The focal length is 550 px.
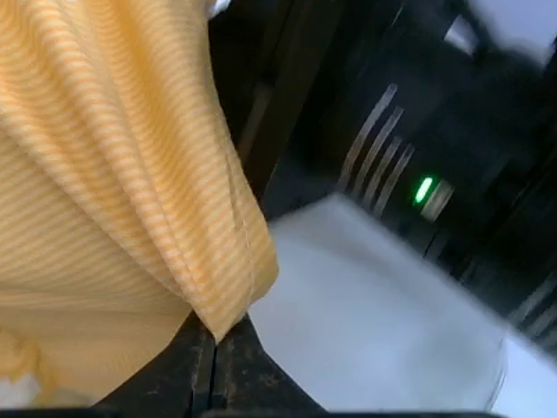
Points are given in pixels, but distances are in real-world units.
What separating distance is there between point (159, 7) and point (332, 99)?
0.05 metres

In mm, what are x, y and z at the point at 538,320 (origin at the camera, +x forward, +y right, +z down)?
(135, 63, 27)

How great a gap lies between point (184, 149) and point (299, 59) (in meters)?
0.04

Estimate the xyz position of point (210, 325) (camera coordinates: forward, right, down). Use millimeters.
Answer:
(119, -15, 26)

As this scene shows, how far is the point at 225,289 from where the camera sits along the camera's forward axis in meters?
0.12

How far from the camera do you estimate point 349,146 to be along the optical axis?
0.496 feet

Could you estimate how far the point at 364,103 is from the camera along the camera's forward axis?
14.8 centimetres

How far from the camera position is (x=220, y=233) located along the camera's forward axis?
0.13 metres

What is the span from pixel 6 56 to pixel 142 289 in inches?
2.59

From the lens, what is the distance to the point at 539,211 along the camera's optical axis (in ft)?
0.44

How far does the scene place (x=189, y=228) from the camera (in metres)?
0.13

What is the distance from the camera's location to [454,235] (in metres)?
0.14

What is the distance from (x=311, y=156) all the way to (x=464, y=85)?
0.04m

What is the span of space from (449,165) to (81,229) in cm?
9.4

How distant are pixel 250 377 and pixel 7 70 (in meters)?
0.09

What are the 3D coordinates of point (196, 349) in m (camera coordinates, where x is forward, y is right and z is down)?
(0.106, -0.016, 0.028)

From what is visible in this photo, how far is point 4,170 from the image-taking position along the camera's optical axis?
0.430ft

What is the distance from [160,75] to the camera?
0.14 meters

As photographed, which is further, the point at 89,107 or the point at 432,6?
the point at 432,6
